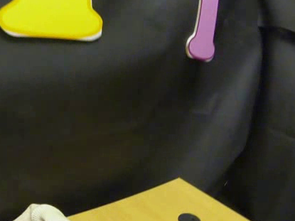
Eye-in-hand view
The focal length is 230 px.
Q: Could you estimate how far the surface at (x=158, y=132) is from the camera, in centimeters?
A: The depth is 48.0 cm.
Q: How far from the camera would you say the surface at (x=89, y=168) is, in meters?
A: Roughly 0.379 m from the viewpoint.
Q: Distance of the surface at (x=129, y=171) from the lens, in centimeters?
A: The depth is 45.7 cm.
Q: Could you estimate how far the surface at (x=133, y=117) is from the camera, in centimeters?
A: Close to 41.2 cm.
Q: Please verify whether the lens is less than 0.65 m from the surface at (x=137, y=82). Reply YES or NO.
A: YES.
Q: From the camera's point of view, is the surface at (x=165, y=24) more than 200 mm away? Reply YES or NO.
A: YES.
